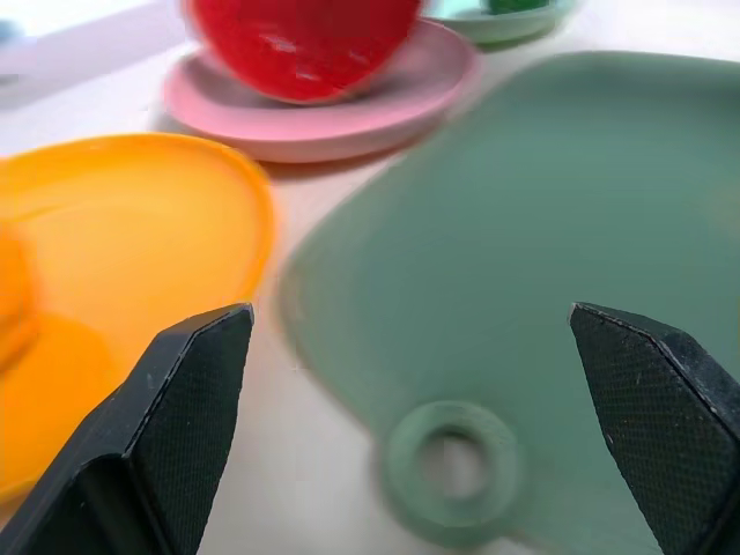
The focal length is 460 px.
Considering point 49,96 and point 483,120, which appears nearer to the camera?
point 483,120

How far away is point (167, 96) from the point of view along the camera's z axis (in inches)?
10.96

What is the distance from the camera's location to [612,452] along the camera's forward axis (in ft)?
0.277

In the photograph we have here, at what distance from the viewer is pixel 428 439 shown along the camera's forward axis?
0.134 metres

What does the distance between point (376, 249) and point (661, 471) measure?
0.456ft

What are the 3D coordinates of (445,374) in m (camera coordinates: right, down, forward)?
(0.024, 0.031, 0.148)

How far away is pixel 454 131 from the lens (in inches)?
10.19

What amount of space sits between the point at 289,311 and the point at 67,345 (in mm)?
85

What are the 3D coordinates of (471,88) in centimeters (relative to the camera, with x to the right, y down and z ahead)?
(6.6, -12.5, 29.8)

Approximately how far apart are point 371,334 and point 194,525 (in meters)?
0.099

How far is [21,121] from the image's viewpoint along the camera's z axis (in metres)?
0.333

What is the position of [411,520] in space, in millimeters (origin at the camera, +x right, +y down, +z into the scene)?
(11, 64, 120)

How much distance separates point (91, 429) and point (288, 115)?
25.8 cm

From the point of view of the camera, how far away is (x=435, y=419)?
0.137 metres

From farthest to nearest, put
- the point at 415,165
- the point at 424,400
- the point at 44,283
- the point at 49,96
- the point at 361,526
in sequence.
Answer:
the point at 49,96 > the point at 415,165 > the point at 44,283 > the point at 424,400 > the point at 361,526

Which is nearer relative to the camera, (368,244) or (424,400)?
(424,400)

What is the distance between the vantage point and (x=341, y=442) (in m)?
0.137

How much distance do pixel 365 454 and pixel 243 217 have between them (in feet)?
0.401

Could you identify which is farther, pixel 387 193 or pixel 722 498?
pixel 387 193

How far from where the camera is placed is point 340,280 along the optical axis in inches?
7.25

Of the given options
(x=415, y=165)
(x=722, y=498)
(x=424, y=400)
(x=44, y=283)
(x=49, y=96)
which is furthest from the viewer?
(x=49, y=96)

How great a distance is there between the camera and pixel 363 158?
0.248 meters

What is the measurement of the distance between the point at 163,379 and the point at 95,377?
0.115 metres
